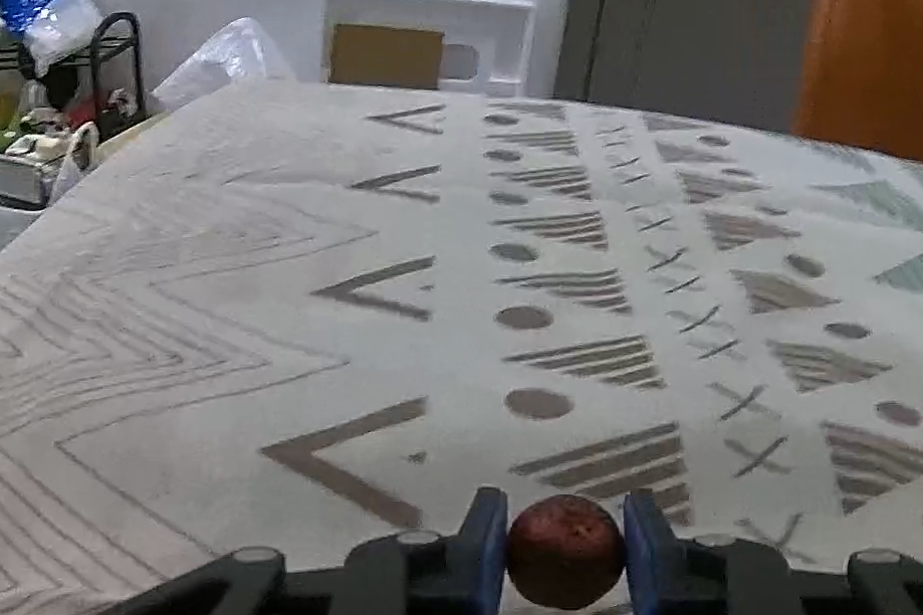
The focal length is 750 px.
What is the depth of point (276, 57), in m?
1.405
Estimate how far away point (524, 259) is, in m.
0.284
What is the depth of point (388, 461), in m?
0.188
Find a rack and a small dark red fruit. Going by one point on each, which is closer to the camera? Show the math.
Rack: pixel (104, 45), depth ≈ 136.2 cm
Small dark red fruit: pixel (562, 554), depth ≈ 12.6 cm
Depths: 12.6 < 136.2
Closer: small dark red fruit
